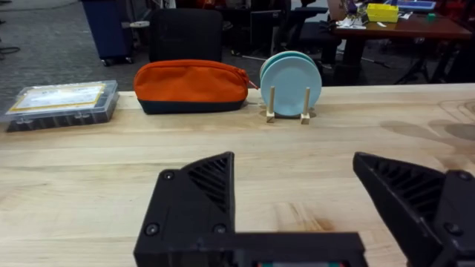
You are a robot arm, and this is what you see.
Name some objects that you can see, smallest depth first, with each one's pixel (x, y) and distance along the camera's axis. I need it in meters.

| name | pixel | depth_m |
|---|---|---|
| brown wooden desk | [74, 196] | 0.392 |
| light blue plate | [290, 76] | 0.507 |
| light blue plate | [266, 64] | 0.527 |
| clear plastic organizer box | [35, 107] | 0.534 |
| orange pencil case | [188, 85] | 0.549 |
| black office chair | [181, 33] | 1.415 |
| brown wooden desk | [417, 26] | 1.517 |
| yellow box | [384, 12] | 1.555 |
| blue rolling cabinet | [108, 21] | 2.686 |

